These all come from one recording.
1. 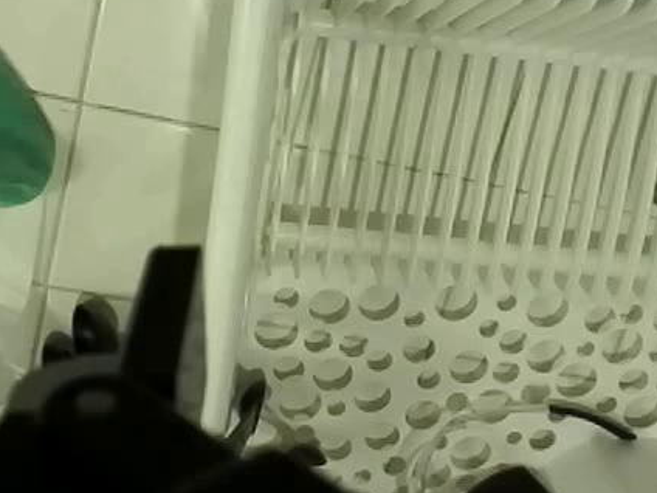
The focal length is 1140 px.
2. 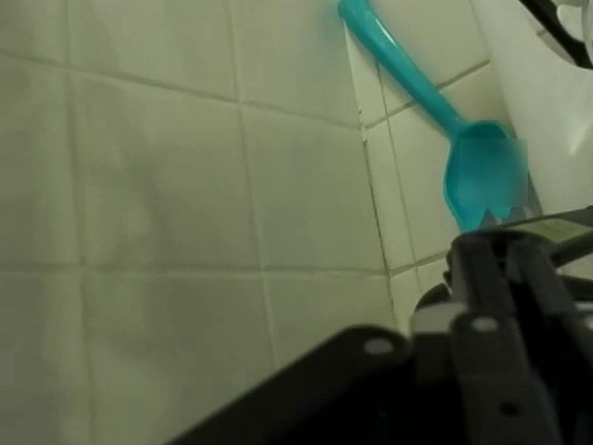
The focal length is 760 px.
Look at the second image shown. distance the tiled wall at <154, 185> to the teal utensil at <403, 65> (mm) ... 194
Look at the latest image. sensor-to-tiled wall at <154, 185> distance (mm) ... 437
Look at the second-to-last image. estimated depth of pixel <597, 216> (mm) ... 628
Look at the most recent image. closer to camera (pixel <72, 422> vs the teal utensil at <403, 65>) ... pixel <72, 422>
